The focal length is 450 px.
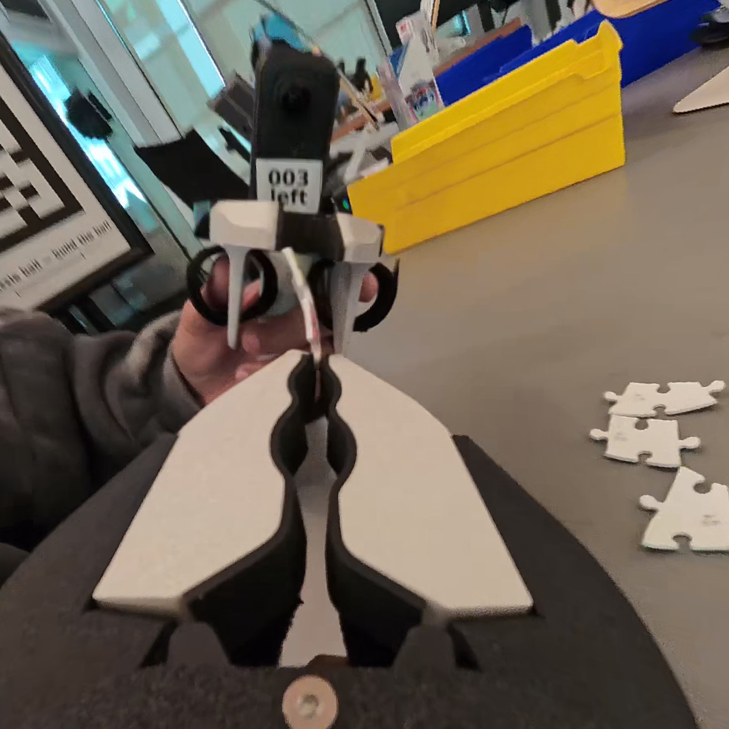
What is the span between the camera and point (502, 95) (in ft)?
2.126

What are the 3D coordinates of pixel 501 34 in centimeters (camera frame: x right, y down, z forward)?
(45.8, -113.9, 172.4)

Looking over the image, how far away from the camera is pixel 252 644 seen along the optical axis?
0.203m

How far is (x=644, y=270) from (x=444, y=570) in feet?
1.076

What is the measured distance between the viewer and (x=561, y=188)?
0.518 meters

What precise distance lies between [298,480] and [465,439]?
0.232 meters

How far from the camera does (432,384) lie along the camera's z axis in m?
0.331

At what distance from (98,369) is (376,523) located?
359 millimetres

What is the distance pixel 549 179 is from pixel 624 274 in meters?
0.220

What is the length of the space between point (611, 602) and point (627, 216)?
16.20 inches

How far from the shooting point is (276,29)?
3.979m

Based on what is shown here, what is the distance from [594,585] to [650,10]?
2.756 ft

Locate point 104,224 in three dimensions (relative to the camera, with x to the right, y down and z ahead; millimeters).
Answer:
(-371, -194, 611)

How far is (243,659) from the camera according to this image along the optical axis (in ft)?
0.644

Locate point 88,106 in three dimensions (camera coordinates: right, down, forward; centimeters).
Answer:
(-206.2, -188.5, 324.6)

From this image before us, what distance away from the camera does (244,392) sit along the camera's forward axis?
0.340 feet

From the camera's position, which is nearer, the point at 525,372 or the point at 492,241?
the point at 525,372

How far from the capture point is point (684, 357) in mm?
251

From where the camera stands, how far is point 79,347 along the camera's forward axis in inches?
14.32
